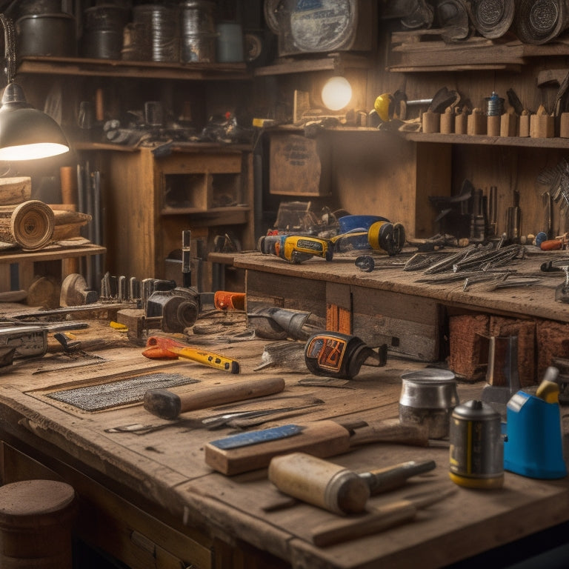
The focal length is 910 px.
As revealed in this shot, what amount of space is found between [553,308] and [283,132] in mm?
2910

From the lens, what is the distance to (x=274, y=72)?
5152 mm

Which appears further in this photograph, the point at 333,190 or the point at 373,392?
the point at 333,190

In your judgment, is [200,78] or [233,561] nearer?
[233,561]

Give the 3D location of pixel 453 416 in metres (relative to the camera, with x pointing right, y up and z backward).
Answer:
(0.34, -0.26, -1.80)

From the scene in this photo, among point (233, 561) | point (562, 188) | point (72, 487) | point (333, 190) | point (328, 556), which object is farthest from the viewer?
point (333, 190)

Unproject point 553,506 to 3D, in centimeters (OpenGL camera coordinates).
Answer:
(51, -42, -174)

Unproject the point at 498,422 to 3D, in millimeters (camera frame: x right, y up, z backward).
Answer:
(417, -270, -1779)

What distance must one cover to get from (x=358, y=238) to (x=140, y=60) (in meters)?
2.02

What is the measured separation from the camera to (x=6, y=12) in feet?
16.6

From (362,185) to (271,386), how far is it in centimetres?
267

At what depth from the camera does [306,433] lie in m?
1.94

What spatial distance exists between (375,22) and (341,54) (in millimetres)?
247

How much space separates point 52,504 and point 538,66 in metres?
2.92

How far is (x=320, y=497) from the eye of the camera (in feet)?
5.40

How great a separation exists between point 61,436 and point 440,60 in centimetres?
279

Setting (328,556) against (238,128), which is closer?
(328,556)

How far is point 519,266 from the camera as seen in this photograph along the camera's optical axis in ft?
10.6

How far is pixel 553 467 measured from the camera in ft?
6.03

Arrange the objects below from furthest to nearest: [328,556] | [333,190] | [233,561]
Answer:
1. [333,190]
2. [233,561]
3. [328,556]

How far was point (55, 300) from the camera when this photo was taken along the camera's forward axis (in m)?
4.47

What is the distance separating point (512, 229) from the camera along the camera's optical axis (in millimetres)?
4281

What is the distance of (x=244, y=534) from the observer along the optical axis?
1613 millimetres
